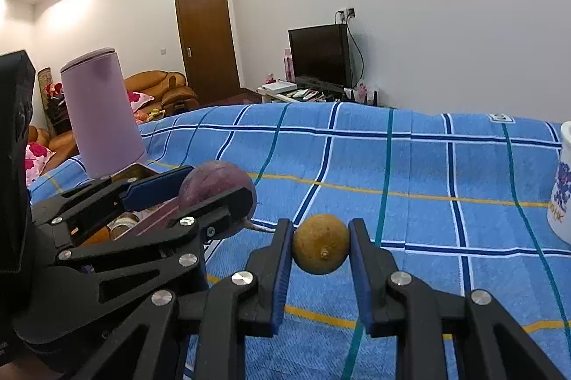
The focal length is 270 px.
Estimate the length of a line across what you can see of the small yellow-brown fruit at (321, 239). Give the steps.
Actual size ≈ 2.7 cm
Opposite edges: (321, 213), (321, 275)
Size in the image = 275 − 213 = 62 px
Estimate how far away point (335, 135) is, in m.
0.35
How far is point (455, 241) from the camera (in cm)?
20.5
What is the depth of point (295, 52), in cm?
220.3
